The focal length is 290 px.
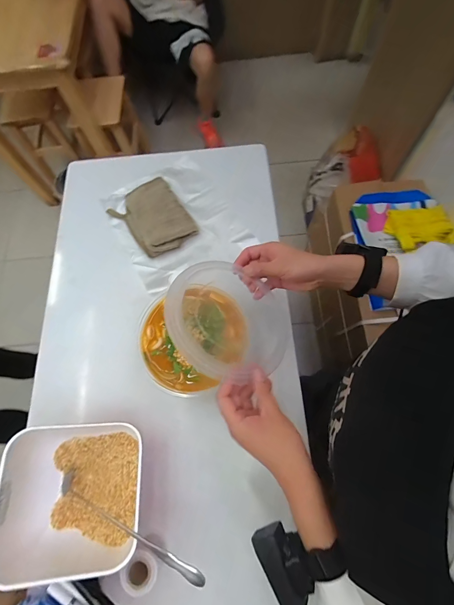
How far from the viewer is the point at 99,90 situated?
4.947 feet

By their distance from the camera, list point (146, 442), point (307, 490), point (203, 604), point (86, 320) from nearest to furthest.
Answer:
point (307, 490), point (203, 604), point (146, 442), point (86, 320)

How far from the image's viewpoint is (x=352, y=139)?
1358 millimetres

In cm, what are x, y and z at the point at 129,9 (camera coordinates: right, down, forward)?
(-51.2, -154.0, 153.7)

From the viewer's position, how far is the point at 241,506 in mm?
466

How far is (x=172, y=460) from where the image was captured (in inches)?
19.12

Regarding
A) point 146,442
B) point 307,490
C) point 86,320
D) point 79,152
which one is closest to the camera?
point 307,490

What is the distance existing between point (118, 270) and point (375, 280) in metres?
0.462

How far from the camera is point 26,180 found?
1.678 meters

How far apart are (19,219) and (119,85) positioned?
1175mm

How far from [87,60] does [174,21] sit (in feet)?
1.890

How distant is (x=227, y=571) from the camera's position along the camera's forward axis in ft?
1.348

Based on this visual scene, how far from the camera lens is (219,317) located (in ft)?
1.442

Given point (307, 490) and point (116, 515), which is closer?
point (307, 490)

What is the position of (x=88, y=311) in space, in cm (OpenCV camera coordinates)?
(-27.1, 1.8, 57.3)

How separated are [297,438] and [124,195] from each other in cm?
57.3

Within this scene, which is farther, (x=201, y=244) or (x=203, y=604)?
(x=201, y=244)

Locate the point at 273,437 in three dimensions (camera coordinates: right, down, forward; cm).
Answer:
(4.8, 13.9, 30.2)

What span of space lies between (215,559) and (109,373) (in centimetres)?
32.8

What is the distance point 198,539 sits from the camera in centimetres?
42.9

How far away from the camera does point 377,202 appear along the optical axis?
0.997m

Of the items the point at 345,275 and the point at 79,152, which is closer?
the point at 345,275

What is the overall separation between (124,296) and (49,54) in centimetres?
122.2
